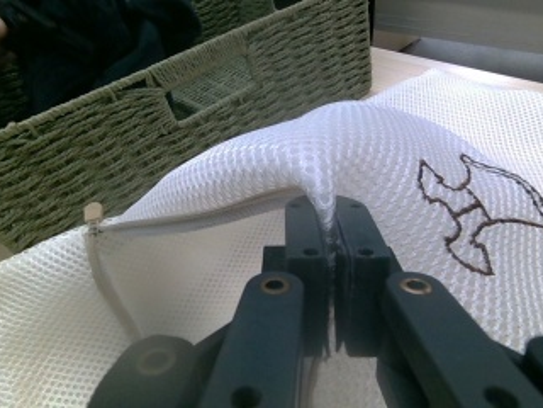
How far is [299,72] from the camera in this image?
0.349 metres

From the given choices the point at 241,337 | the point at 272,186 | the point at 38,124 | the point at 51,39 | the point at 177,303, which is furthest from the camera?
the point at 51,39

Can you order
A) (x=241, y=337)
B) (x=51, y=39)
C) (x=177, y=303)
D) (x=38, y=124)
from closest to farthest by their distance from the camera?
(x=241, y=337), (x=177, y=303), (x=38, y=124), (x=51, y=39)

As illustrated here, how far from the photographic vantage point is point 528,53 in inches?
46.35

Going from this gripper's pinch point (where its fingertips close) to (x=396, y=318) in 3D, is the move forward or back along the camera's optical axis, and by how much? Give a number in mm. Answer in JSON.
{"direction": "back", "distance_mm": 42}

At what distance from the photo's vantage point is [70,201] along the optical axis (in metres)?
0.281

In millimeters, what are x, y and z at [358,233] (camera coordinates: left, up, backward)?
(-22, -8, -93)

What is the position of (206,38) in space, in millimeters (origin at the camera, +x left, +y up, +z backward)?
(95, 244, -547)

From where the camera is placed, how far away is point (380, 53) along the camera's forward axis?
484mm

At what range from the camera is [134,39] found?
0.377m

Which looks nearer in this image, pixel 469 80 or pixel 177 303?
pixel 177 303

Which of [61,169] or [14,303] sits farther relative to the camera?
[61,169]

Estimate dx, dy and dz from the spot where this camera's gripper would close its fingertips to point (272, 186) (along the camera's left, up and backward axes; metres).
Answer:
(0.014, 0.013, -0.035)

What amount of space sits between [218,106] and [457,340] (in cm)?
28.9

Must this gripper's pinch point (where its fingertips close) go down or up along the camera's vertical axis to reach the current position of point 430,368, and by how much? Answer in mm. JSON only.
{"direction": "down", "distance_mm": 19}

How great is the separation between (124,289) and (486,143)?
0.977 ft

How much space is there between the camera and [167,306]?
17.1 centimetres

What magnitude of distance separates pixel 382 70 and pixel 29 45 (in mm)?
371

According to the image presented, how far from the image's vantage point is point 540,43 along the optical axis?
1134mm

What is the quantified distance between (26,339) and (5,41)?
296 millimetres

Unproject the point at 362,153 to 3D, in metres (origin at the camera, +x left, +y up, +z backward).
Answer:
(-0.042, 0.023, -0.167)

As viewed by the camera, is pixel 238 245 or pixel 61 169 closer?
pixel 238 245

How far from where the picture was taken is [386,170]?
6.58 inches

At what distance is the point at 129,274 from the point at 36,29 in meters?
0.285

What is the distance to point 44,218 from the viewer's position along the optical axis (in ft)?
0.904

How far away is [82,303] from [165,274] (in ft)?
0.116

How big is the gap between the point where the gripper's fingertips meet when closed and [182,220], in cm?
7.4
